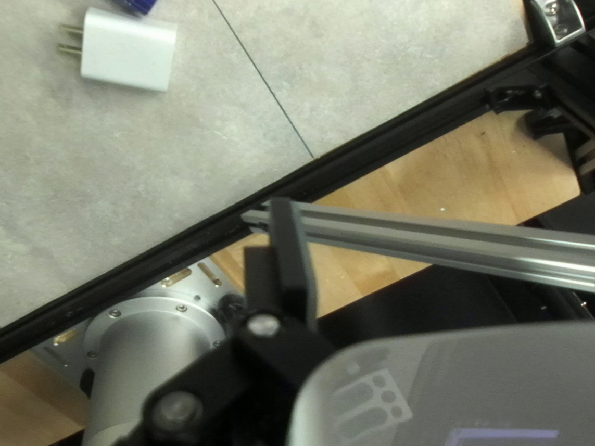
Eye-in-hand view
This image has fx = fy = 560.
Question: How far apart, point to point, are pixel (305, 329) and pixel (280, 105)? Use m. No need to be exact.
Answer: Approximately 0.29m

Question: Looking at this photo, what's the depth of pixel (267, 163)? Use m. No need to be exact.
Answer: Approximately 0.40m

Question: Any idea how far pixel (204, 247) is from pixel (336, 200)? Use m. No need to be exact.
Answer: Approximately 0.11m

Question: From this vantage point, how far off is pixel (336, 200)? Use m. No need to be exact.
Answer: Approximately 0.43m

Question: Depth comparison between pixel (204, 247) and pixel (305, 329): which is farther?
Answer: Pixel (204, 247)

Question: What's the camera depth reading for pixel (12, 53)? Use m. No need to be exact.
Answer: Approximately 0.33m

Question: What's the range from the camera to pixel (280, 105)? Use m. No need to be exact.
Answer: Approximately 0.38m

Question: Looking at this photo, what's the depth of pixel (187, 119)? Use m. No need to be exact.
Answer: Approximately 0.37m

